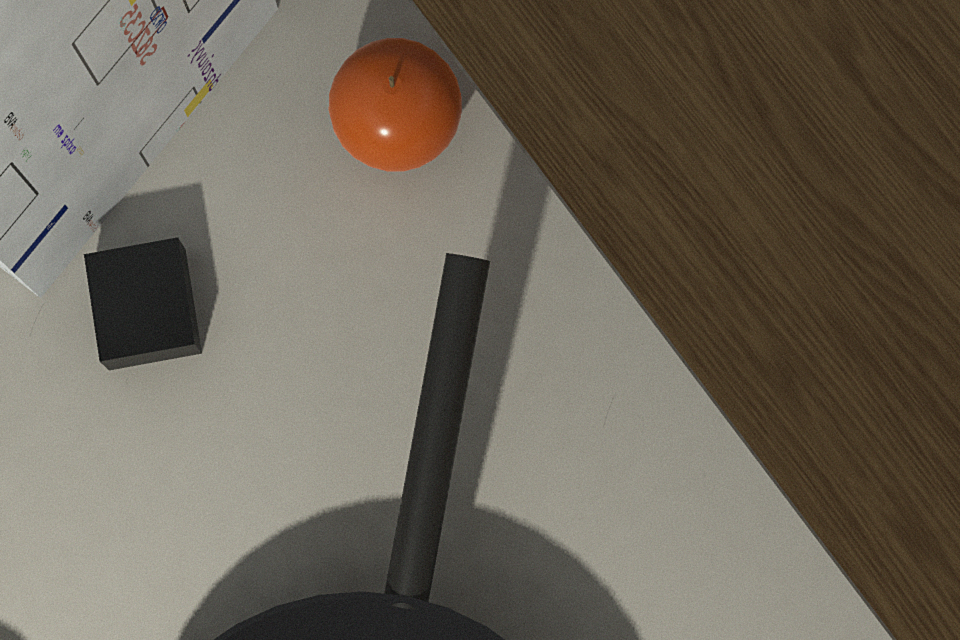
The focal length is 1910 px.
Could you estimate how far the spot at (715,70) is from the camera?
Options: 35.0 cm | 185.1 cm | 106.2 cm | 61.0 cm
185.1 cm
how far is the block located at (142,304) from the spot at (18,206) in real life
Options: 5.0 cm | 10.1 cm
10.1 cm
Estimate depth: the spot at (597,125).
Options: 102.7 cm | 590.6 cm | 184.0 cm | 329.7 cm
184.0 cm
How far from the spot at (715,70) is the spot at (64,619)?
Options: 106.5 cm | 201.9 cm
106.5 cm
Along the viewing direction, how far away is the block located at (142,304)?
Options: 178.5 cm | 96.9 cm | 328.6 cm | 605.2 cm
96.9 cm
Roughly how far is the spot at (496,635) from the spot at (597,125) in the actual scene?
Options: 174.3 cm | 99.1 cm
99.1 cm
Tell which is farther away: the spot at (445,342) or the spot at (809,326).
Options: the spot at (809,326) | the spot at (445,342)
the spot at (809,326)
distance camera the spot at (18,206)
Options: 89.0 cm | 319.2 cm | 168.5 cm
89.0 cm
